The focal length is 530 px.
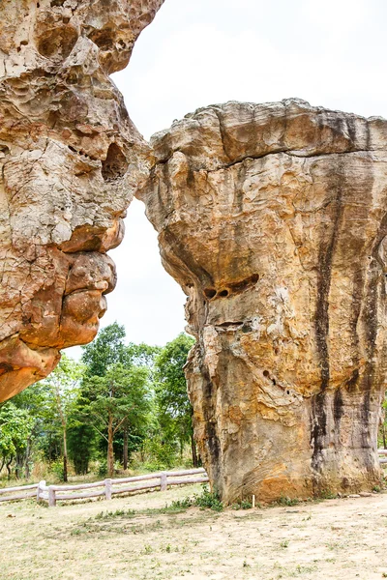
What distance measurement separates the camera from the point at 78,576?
298 inches

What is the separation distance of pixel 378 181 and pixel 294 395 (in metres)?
5.62

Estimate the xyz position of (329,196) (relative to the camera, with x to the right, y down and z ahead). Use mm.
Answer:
(3378, -2320, 13188)

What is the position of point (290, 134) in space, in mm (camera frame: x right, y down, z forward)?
(2449, -3911, 13367)

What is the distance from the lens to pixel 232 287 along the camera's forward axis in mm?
13812

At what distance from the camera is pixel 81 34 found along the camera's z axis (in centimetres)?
629

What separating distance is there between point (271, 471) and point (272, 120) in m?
8.45

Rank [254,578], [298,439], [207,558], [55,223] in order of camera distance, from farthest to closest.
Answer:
[298,439]
[207,558]
[254,578]
[55,223]

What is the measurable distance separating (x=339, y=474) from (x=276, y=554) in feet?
16.4

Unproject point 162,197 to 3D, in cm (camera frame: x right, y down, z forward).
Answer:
(-83, -245, 1406)

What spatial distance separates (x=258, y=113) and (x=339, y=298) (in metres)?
5.01

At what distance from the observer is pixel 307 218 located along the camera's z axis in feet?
43.7

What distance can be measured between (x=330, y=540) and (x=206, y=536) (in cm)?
237

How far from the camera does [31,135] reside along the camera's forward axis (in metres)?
5.58

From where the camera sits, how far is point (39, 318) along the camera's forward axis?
5.13 metres

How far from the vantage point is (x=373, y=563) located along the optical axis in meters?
6.89

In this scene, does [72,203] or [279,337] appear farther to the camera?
[279,337]

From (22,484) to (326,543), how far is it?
18.8m

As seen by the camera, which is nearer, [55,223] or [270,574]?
[55,223]

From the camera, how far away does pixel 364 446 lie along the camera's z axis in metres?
13.0

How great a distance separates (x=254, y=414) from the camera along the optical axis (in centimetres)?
1265

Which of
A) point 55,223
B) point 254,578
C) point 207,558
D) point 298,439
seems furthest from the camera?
point 298,439

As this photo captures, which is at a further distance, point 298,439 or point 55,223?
point 298,439
